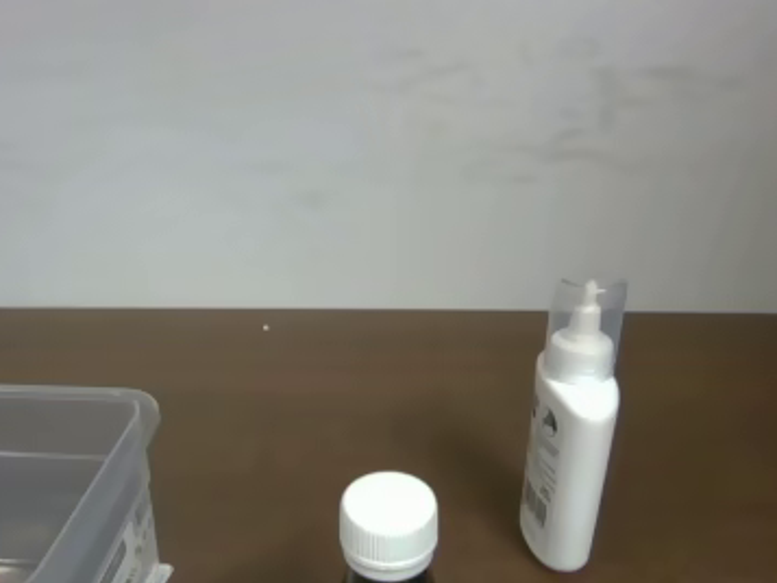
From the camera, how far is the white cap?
20.6 cm

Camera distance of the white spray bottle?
29.8 cm

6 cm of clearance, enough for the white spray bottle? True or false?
True

